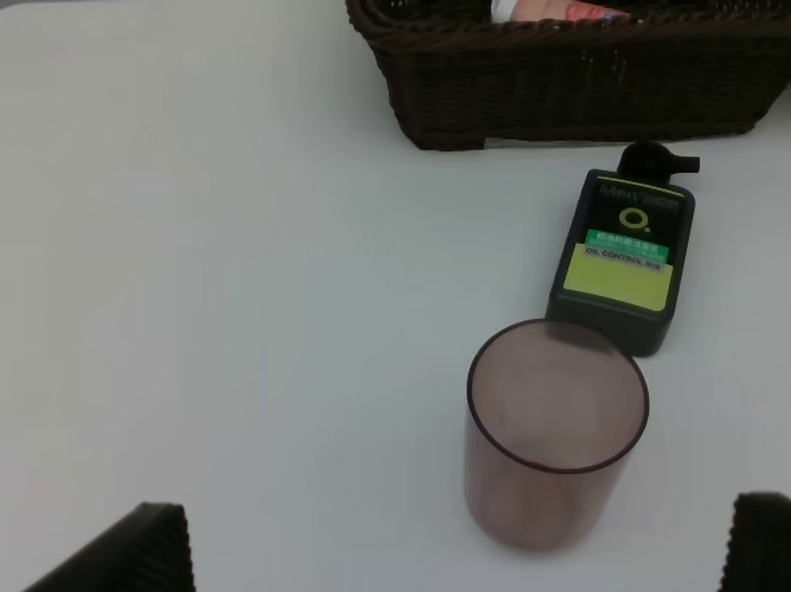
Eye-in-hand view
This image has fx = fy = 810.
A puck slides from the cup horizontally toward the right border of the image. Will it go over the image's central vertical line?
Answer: No
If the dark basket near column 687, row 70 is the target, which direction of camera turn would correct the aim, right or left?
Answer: Right
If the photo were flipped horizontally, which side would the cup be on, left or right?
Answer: Left
